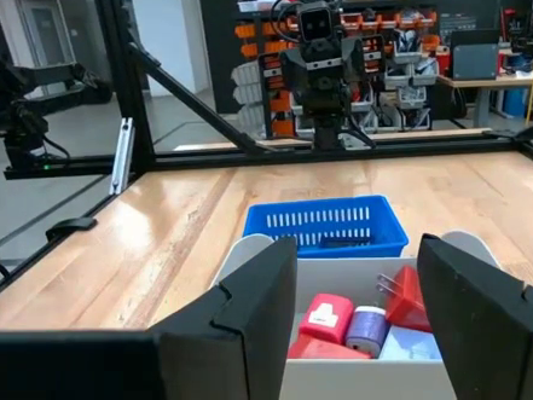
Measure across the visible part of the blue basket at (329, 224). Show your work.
Physical span ≈ 15.4 cm
Opposite edges: (244, 229), (400, 226)
Span in pixels = √((400 - 244)² + (229 - 226)²) = 156 px
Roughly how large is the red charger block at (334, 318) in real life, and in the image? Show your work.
Physical span ≈ 3.2 cm
Opposite edges: (308, 311), (349, 322)
Span in pixels = √((349 - 308)² + (322 - 311)²) = 42 px
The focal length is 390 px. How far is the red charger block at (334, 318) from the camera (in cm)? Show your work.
Depth = focal length · physical span / span in pixels = 390 · 3.2 / 42 = 29.7 cm
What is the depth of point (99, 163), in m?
0.753
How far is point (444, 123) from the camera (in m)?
3.663
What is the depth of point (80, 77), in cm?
85.1
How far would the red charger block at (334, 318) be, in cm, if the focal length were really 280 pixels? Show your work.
Depth = focal length · physical span / span in pixels = 280 · 3.2 / 42 = 21.3 cm
